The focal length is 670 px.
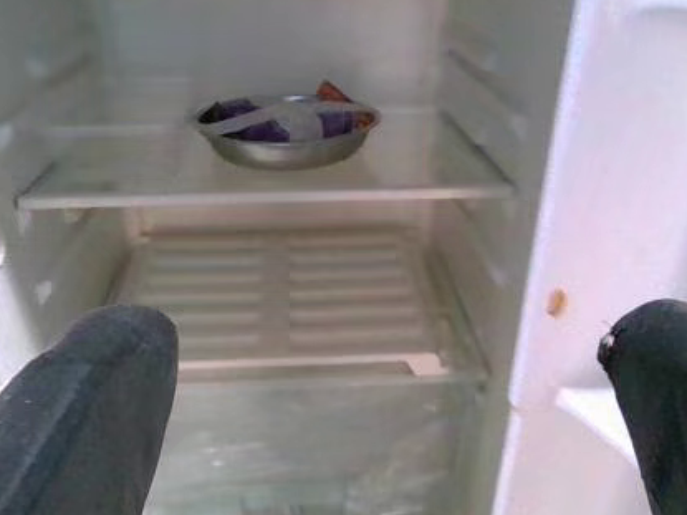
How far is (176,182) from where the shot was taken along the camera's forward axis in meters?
0.51

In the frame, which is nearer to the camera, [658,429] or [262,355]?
[658,429]

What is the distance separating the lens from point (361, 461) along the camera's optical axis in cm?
63.7

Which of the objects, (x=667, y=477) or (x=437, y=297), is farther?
(x=437, y=297)

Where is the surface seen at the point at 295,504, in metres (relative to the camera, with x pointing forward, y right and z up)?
(0.664, -0.050, -0.253)

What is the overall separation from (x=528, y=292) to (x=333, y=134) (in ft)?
0.88

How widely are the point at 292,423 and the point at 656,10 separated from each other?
458 mm

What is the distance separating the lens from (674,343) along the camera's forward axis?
84 millimetres

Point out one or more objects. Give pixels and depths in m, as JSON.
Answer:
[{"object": "metal bowl", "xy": [285, 129], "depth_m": 0.543}]

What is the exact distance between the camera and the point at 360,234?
760mm

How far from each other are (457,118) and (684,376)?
66.6 cm

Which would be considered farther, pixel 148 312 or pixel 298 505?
pixel 298 505

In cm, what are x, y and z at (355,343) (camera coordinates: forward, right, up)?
(58.2, 0.9, -7.7)

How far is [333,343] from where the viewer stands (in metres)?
0.58

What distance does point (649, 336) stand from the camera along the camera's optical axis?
0.294ft

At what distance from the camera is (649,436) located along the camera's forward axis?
8.9 centimetres

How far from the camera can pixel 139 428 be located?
3.33 inches
